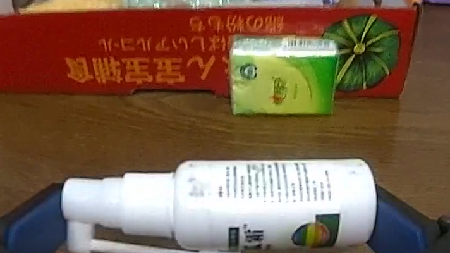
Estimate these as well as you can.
<question>A shout from the camera bounces off each object. Which of the white spray bottle located at (248, 205) or the green tissue pack sends its echo back slower?
Options: the white spray bottle | the green tissue pack</question>
<answer>the green tissue pack</answer>
<question>If you stood in front of the camera, facing it, which way, right or left, would you turn your head to look straight at the red cardboard box located at (154, 60)?
Options: right | left</question>
<answer>right</answer>
